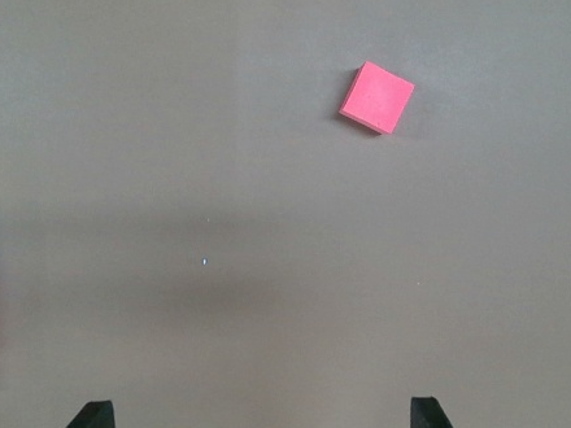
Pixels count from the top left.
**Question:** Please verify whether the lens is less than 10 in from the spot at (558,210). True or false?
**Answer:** false

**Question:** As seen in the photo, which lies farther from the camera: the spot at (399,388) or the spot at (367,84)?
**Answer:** the spot at (399,388)

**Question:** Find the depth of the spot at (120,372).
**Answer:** 26.6 in

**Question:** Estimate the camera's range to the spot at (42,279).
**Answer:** 25.9 in

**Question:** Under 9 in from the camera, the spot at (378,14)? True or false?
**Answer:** false

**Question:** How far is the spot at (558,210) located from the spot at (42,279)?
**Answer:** 26.4 in

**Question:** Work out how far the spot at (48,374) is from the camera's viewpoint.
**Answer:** 26.7 in

